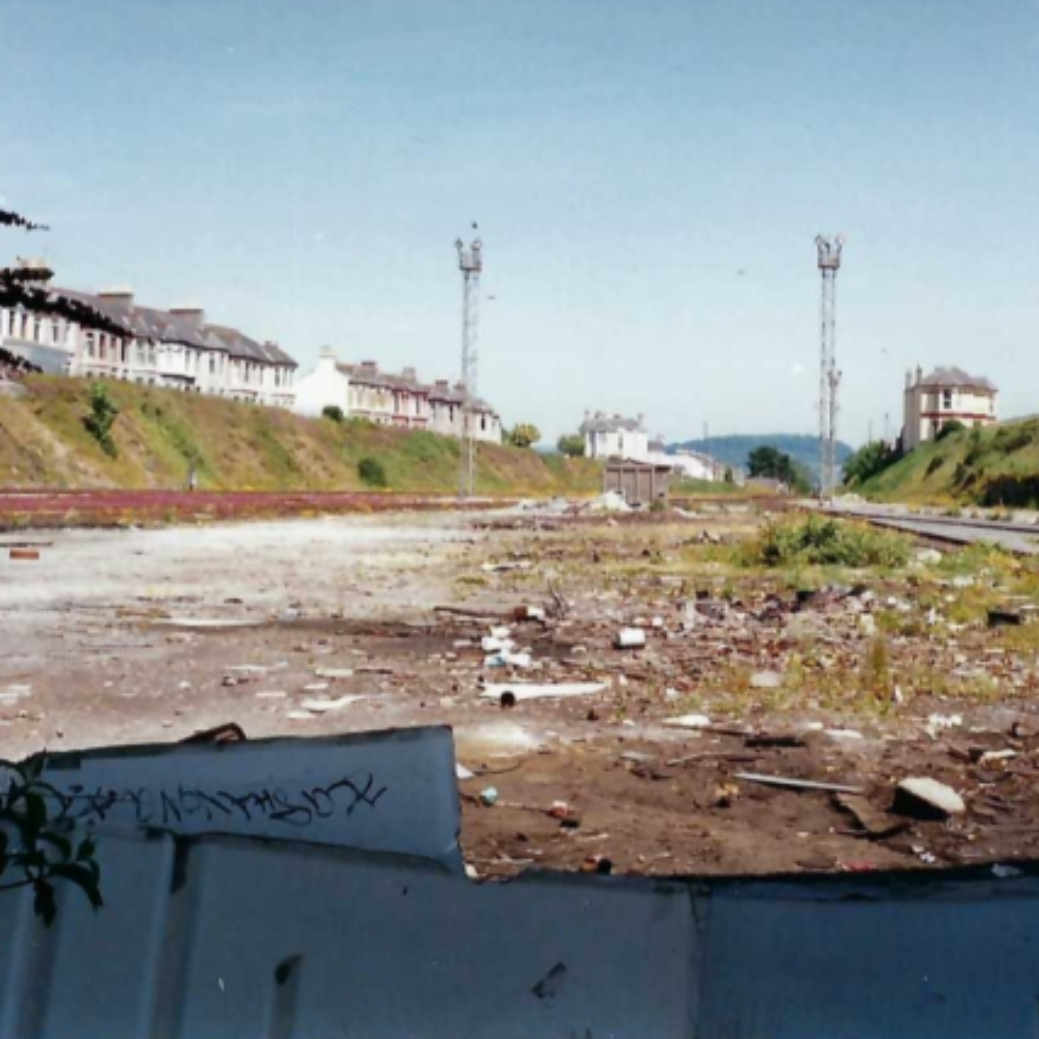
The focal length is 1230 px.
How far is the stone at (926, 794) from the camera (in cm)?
563.7
